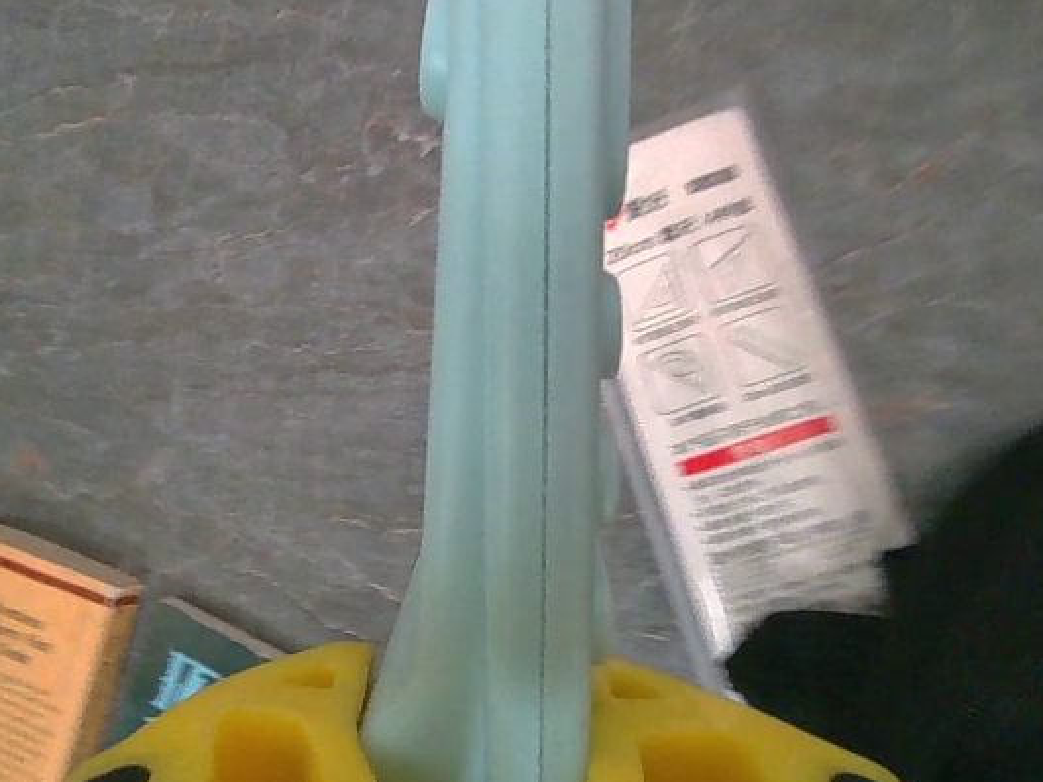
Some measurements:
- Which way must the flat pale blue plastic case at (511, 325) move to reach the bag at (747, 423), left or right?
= right
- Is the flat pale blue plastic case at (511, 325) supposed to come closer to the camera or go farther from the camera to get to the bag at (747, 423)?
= farther
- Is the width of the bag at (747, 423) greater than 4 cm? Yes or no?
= Yes.
